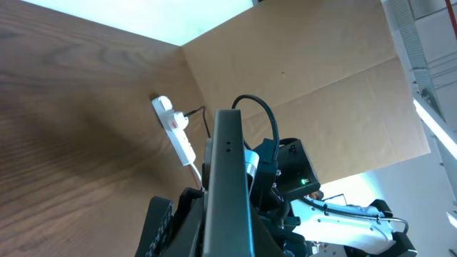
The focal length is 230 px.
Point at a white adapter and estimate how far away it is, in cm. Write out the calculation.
Pixel: (173, 121)
Opposite edges: (162, 96), (194, 160)
Size in the image = sqrt((194 - 162)**2 + (160 - 96)**2) = 72 px
Actual size ~ 20.4 cm
Distance = focal length * actual size / size in the image = 230 * 20.4 / 72 = 65.2 cm
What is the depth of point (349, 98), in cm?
92.3
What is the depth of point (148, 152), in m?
0.545
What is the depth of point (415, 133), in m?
0.903
